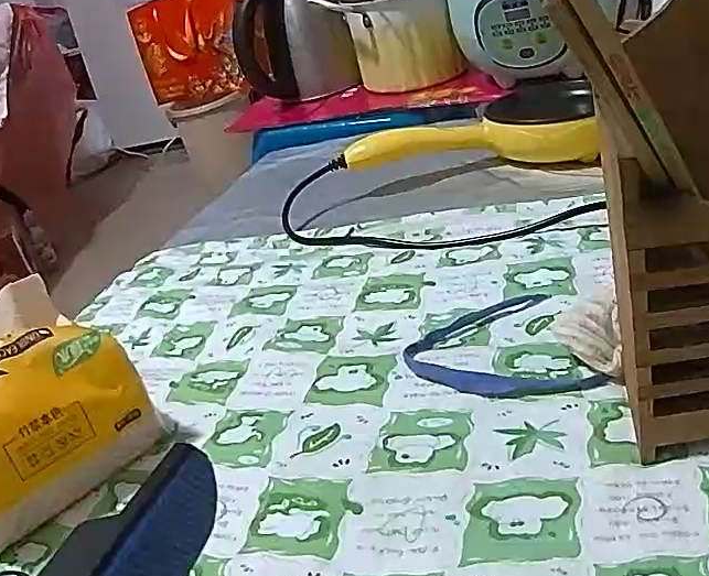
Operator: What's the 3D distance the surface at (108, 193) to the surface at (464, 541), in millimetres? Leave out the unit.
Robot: 2343
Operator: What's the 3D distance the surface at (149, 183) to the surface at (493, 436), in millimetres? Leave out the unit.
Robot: 2166
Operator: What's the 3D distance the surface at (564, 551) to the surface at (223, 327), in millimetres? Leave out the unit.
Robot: 283
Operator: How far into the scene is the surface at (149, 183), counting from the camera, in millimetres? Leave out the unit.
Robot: 2268
